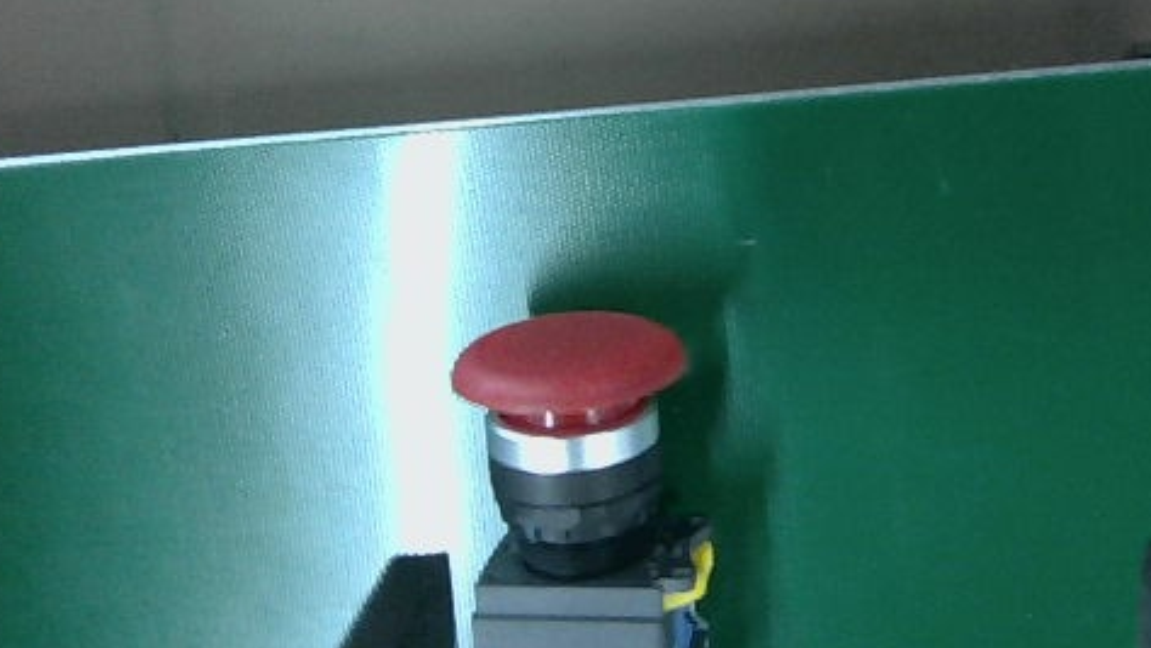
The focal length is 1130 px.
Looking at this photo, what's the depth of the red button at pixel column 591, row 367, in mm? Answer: approximately 184 millimeters
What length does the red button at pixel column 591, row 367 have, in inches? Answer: approximately 1.5 inches
